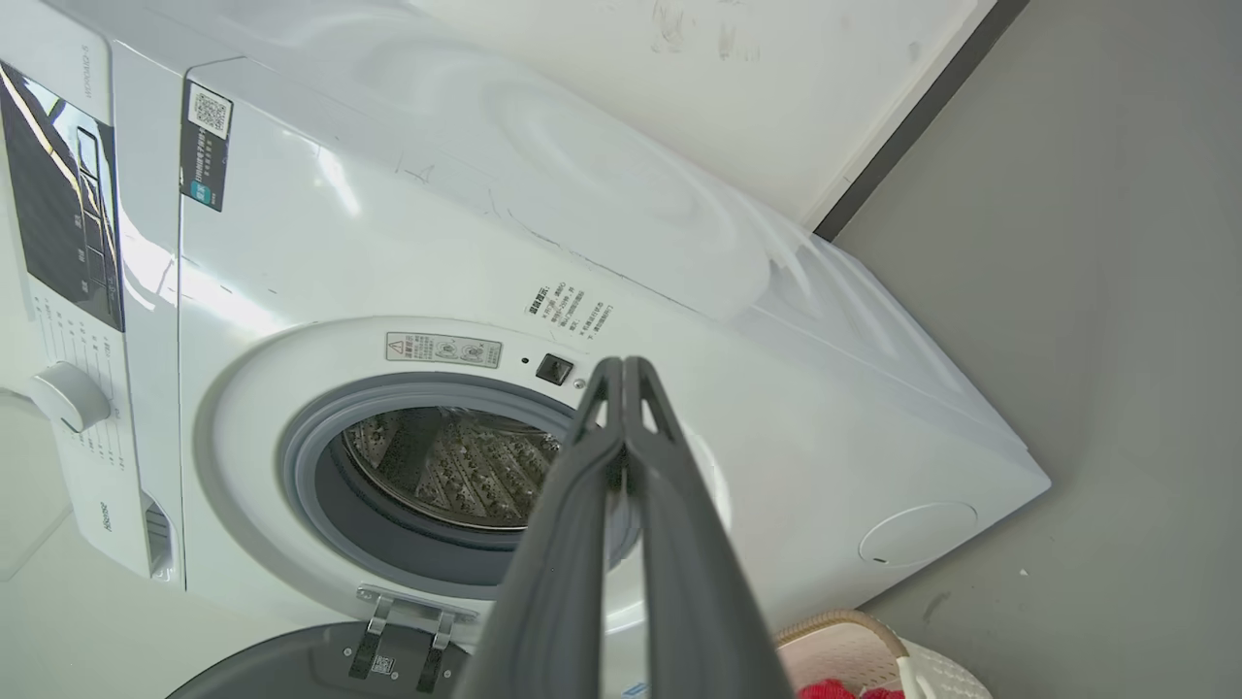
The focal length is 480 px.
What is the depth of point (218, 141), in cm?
24.5
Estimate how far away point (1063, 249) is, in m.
0.52
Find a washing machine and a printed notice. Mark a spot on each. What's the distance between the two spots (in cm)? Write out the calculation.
Washing machine: pixel (355, 236), depth ≈ 27.6 cm
Printed notice: pixel (408, 346), depth ≈ 34.6 cm
Offset across the image ≈ 6.4 cm
Depth offset = 34.6 - 27.6 = 7.0 cm
Distance = sqrt(offset across the image^2 + depth offset^2) = sqrt(6.4^2 + 7.0^2) = 9.5 cm
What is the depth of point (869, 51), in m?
0.74
